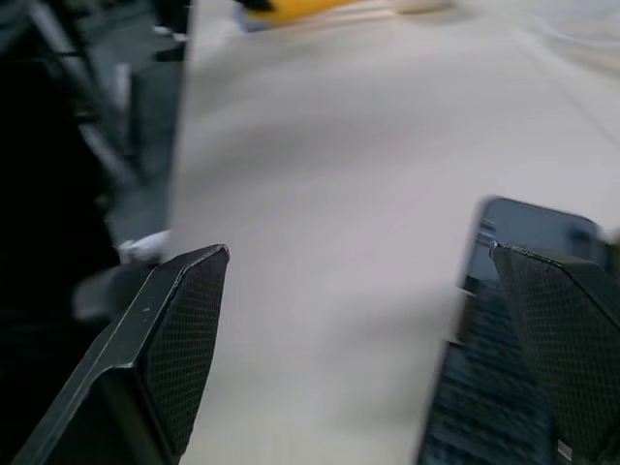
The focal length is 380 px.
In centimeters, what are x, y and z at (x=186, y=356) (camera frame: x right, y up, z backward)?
(-2.2, -2.3, -7.1)

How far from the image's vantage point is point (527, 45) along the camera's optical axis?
422 millimetres

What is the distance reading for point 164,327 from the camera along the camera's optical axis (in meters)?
0.06

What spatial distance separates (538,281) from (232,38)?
0.51 meters

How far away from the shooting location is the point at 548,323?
0.08m

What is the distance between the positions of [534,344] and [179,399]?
0.246ft

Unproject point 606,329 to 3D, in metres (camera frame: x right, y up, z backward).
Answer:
(0.050, -0.016, -0.062)

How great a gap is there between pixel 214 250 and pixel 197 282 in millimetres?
16

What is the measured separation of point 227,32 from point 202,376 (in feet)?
1.74

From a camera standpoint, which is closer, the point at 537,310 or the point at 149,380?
the point at 149,380

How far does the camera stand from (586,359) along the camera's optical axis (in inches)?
2.63

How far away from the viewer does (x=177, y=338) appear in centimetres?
6.8

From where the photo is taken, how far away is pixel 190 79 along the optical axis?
1.477 ft

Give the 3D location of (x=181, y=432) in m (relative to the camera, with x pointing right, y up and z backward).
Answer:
(-0.023, -0.037, -0.069)

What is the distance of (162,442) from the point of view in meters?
0.06

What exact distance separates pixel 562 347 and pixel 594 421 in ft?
0.04

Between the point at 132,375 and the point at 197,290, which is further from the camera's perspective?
the point at 197,290

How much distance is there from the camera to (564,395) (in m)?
0.07

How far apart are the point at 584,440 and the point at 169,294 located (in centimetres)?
7.8

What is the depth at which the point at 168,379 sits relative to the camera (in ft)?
0.21
